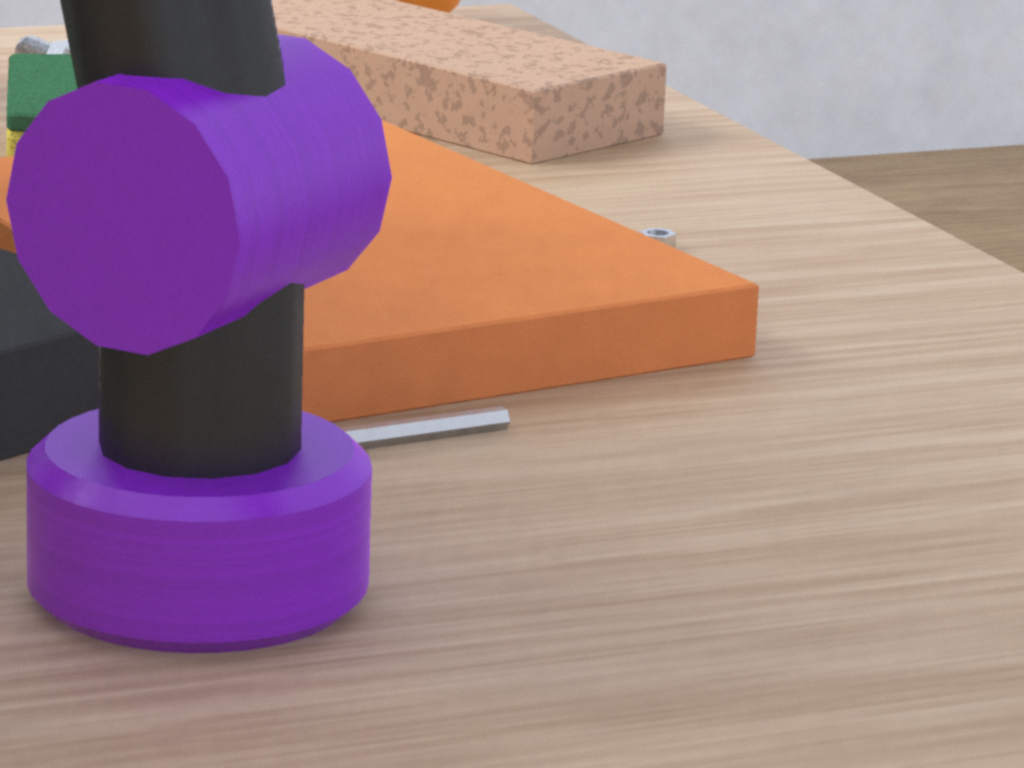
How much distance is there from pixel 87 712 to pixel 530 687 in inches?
3.63

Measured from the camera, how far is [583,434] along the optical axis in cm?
89.2

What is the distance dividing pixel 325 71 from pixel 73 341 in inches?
5.60

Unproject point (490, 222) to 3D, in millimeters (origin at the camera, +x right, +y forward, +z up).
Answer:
(-6, 1003, 46)

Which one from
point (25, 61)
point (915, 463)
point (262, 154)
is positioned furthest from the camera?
point (25, 61)

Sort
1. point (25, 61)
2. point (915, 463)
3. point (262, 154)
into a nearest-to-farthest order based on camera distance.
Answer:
point (262, 154)
point (915, 463)
point (25, 61)

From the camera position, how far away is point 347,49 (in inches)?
47.33

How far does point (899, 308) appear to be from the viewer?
1011 millimetres

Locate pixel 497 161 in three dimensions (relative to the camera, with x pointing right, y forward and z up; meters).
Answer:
(-0.005, 1.157, 0.073)

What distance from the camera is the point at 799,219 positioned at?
1.101 m

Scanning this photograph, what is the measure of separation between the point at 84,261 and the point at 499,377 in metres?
0.208

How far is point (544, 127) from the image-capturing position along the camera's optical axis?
1154mm

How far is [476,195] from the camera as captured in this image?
1.032m

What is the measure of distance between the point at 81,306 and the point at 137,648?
7.4 centimetres

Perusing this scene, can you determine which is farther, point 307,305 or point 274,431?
point 307,305

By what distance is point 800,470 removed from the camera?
87.1 cm

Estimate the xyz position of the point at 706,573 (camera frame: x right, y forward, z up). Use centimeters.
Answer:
(4.4, 80.0, -4.3)

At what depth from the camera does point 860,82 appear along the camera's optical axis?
4760 millimetres

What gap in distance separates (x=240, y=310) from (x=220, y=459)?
0.035 m

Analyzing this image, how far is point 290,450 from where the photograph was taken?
0.757m

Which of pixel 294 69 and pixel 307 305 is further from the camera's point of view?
pixel 307 305

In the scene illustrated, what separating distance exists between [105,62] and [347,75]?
58 millimetres
